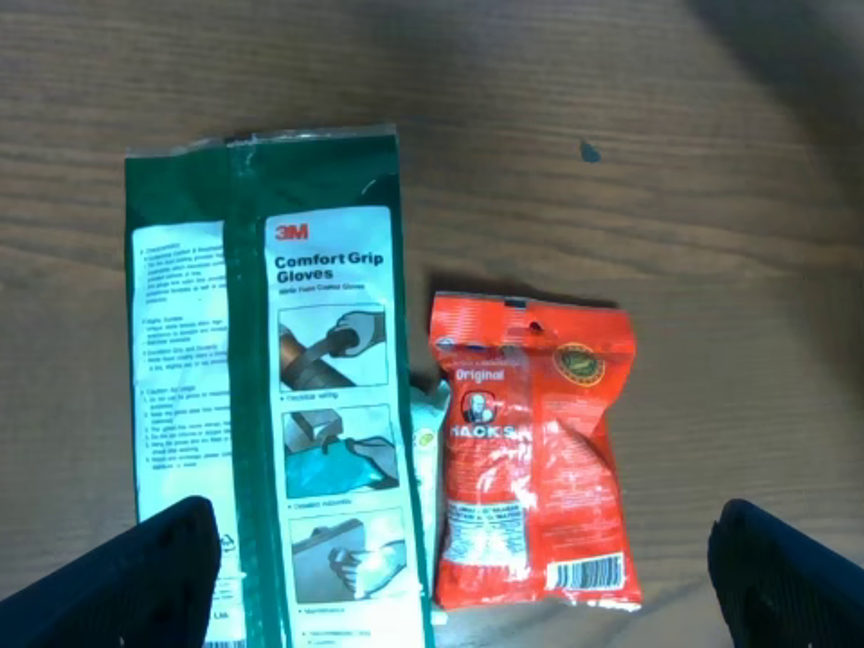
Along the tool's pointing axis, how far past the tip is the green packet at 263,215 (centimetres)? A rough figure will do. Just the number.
21
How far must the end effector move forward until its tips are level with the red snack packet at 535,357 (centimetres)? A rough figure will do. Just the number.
19
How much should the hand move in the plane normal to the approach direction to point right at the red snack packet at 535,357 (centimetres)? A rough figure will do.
4 to the right; 8 down
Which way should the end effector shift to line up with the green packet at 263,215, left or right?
left
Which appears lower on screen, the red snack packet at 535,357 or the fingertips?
the fingertips
